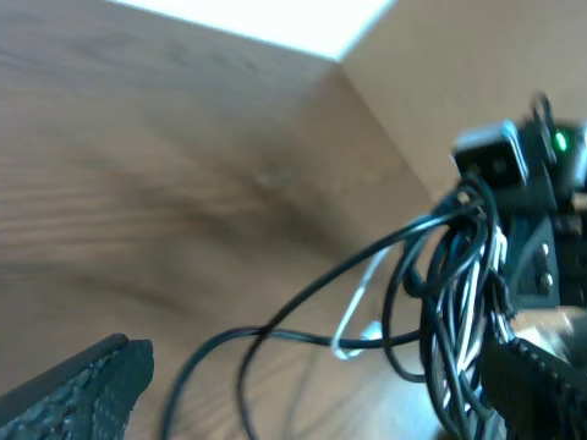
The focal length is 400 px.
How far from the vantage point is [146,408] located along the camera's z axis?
0.288 ft

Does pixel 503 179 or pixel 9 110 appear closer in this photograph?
pixel 503 179

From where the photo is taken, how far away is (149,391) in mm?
90

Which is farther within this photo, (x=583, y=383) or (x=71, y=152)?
(x=71, y=152)

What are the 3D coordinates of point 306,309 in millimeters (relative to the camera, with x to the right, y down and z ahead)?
(16, 107, 475)

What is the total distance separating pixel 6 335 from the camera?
0.923ft

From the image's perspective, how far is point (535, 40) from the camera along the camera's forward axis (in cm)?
75.2

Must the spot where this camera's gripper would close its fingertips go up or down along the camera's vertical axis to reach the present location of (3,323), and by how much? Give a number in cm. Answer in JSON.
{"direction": "down", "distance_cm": 3.7}

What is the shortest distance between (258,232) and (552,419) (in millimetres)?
441

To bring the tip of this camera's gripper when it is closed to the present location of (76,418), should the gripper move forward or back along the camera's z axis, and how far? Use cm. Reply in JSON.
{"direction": "back", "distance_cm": 2.9}

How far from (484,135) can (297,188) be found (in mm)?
358

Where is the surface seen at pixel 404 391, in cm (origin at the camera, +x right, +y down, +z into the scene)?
(14.5, 22.5, 50.8)

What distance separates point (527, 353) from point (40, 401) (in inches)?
3.46

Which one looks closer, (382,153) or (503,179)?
(503,179)

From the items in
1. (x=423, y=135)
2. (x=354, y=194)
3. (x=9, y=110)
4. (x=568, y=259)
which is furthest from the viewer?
(x=423, y=135)

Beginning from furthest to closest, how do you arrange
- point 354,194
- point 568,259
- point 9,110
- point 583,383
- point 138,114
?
point 354,194
point 138,114
point 9,110
point 568,259
point 583,383

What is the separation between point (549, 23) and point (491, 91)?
0.157 m

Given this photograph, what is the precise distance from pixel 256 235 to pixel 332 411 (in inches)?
8.49

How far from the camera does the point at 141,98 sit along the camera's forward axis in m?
0.492

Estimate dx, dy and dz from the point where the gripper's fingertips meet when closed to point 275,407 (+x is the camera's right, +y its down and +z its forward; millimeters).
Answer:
(-23, 145, 284)

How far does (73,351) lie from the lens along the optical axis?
30.1 cm

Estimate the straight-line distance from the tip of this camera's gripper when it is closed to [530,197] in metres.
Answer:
0.237

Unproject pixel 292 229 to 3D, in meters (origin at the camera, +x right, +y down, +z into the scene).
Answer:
(0.000, 0.012, 0.542)

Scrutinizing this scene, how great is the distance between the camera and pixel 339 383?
446 mm

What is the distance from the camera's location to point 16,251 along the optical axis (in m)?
0.314

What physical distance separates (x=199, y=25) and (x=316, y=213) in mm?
383

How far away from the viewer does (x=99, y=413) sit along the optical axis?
73mm
